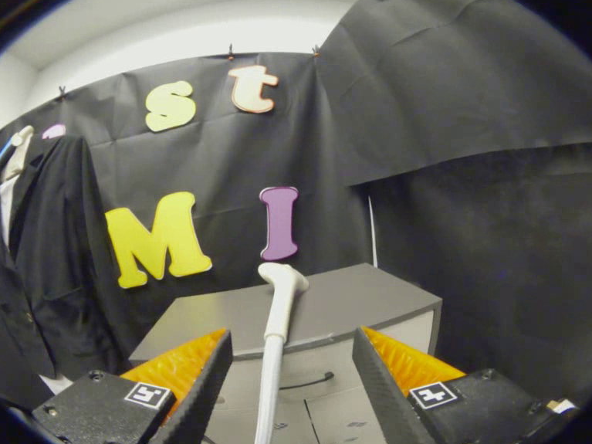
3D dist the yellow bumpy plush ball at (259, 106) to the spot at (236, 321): Yellow bumpy plush ball not found.
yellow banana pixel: Yellow banana not found.
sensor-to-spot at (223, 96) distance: 33 inches.
